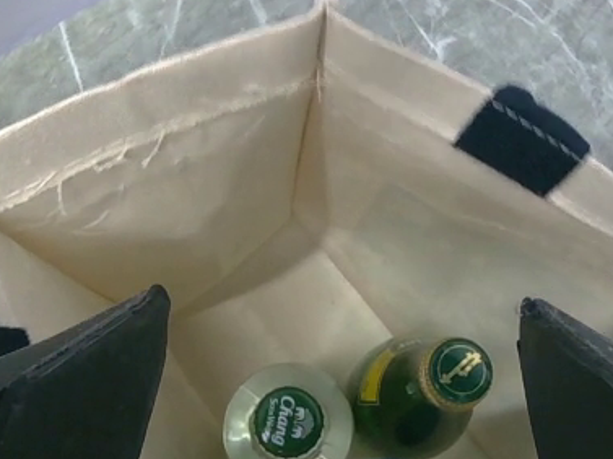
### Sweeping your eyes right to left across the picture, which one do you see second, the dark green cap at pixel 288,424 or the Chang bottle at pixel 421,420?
the dark green cap

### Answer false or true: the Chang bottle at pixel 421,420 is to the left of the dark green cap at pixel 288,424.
false

